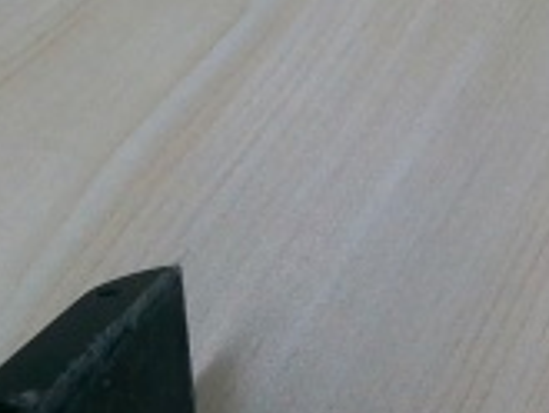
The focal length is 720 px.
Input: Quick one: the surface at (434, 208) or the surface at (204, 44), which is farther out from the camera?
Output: Out of the surface at (204, 44) and the surface at (434, 208), the one further from the camera is the surface at (204, 44).
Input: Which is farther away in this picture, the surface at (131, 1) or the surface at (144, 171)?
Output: Of the pair the surface at (131, 1) and the surface at (144, 171), the one farther out is the surface at (131, 1).
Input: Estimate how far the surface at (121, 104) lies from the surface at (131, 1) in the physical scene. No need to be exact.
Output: The surface at (121, 104) lies at a distance from the surface at (131, 1) of about 3 centimeters.
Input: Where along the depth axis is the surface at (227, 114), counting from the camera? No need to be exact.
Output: The camera sees the surface at (227, 114) at a depth of 13 centimeters.
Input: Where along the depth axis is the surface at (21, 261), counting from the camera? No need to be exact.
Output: The distance from the camera to the surface at (21, 261) comes out to 12 centimeters.
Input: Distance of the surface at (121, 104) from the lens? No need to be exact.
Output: By my estimate, the surface at (121, 104) is 14 centimeters from the camera.
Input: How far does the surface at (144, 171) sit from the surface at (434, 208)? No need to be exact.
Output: A string stretched from the surface at (434, 208) to the surface at (144, 171) would measure 5 centimeters.
